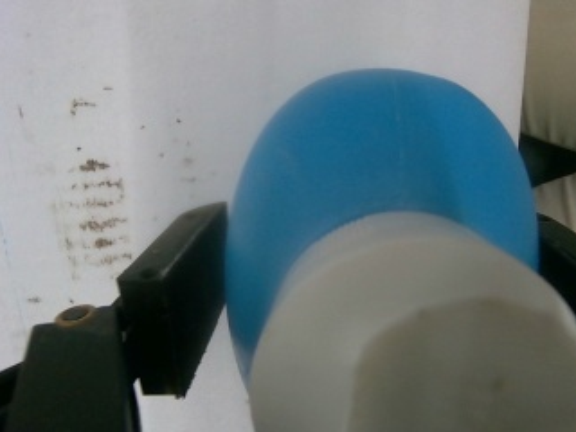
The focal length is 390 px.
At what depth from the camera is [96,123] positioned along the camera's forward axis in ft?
0.74

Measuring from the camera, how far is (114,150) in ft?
0.74

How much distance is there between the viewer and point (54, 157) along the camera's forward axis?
0.759 ft

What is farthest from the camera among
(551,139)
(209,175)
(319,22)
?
(551,139)

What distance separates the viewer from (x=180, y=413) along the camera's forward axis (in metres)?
0.26

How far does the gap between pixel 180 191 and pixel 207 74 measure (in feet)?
0.22

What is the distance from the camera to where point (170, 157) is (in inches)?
8.85

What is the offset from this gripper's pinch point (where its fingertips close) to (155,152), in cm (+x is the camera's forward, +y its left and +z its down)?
(11.3, 9.3, -4.3)

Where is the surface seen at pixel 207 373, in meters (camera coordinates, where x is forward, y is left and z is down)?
(0.253, 0.050, 0.100)

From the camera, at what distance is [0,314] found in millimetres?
257

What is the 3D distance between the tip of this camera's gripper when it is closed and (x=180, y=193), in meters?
0.14

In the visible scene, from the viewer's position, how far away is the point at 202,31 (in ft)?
0.68

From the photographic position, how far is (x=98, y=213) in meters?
0.24

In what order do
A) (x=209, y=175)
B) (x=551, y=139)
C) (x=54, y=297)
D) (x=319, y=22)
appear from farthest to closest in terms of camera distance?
1. (x=551, y=139)
2. (x=54, y=297)
3. (x=209, y=175)
4. (x=319, y=22)

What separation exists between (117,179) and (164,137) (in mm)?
37

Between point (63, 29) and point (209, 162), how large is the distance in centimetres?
10.1

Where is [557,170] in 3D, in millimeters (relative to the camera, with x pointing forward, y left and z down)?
(424, -311, -53)

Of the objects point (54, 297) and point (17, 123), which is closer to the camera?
point (17, 123)

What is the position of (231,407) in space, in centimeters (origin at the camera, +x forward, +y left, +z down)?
(25.7, 3.6, 12.4)

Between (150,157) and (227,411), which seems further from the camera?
(227,411)

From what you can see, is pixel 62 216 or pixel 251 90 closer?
pixel 251 90

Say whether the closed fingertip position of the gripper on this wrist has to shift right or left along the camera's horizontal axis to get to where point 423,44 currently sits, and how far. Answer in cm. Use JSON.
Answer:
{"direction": "right", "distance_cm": 5.1}

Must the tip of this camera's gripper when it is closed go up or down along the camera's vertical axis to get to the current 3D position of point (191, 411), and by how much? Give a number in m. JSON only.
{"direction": "down", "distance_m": 0.120}

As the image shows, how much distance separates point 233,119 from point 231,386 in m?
0.17

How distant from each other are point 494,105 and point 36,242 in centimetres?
27.3

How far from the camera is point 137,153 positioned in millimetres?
226

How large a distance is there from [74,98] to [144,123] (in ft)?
0.13
